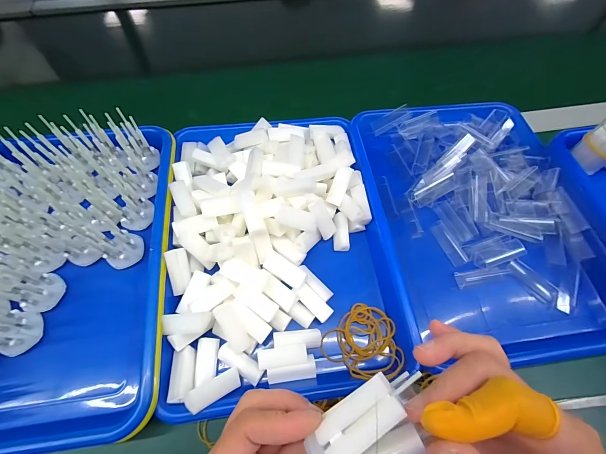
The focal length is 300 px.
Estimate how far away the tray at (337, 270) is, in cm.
34.0
